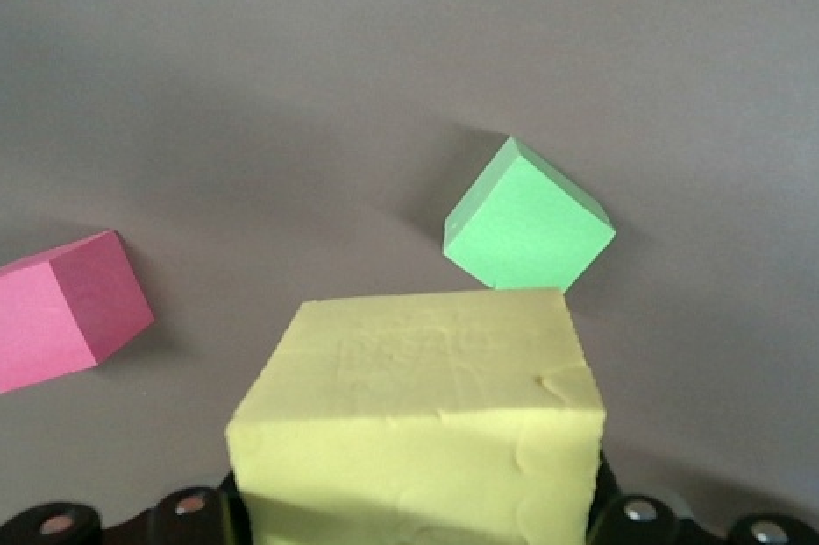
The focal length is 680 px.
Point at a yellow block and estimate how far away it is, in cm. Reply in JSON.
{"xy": [413, 437], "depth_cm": 11.3}
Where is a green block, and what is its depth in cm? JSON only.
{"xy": [527, 226], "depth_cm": 31.9}
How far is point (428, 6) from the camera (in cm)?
35.5
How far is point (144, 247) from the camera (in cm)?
39.2
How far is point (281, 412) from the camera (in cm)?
11.4
